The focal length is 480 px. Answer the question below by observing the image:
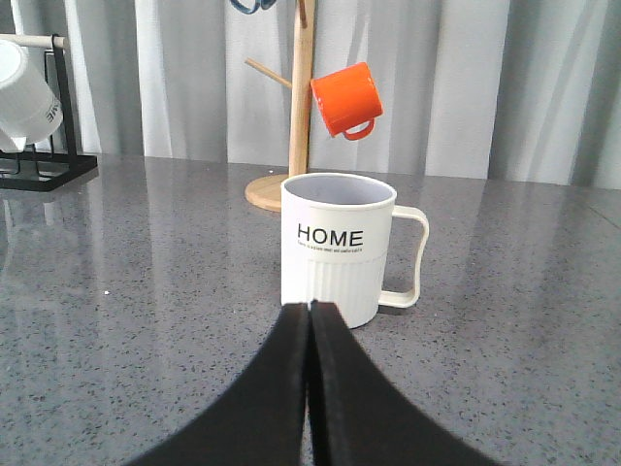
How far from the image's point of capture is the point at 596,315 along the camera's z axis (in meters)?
0.382

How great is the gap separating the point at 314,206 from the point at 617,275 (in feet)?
1.074

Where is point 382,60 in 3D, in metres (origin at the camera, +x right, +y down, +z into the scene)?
(0.109, -0.232, 0.693)

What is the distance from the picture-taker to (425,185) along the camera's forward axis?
697 millimetres

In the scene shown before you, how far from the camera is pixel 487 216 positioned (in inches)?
23.11

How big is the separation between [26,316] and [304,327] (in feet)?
1.043

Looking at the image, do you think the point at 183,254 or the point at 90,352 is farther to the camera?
the point at 183,254

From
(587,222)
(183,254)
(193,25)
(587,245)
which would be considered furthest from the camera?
(193,25)

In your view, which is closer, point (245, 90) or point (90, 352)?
point (90, 352)

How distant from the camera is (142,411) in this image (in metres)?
0.264

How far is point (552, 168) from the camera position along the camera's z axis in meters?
0.734

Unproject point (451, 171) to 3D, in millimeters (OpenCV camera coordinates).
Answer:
(224, -78, 744)

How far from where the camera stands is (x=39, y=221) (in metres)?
0.500

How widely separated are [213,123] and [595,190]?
23.19 inches

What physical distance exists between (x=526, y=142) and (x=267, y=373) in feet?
2.428

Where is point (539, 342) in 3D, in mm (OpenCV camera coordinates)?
(165, 86, 343)

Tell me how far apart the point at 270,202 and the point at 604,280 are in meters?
0.350

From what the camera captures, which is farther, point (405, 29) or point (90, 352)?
point (405, 29)

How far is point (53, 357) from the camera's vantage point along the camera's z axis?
0.303 meters

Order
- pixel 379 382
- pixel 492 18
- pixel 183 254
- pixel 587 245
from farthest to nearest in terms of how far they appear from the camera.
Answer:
pixel 492 18 > pixel 587 245 > pixel 183 254 > pixel 379 382

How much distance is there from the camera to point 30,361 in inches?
11.75

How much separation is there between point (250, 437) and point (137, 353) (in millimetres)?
274

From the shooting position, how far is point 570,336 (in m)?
0.352
